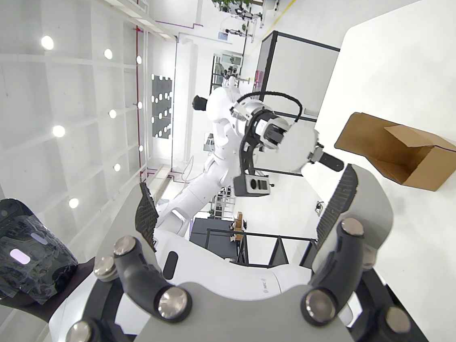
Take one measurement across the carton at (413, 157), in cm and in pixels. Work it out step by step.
True span ~ 19.9 cm
Edges: (346, 123), (450, 176)
Span in the image = sqrt((450 - 346)**2 + (176 - 123)**2) = 117 px
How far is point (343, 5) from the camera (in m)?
1.881
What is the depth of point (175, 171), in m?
6.986
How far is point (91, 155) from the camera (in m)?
4.651
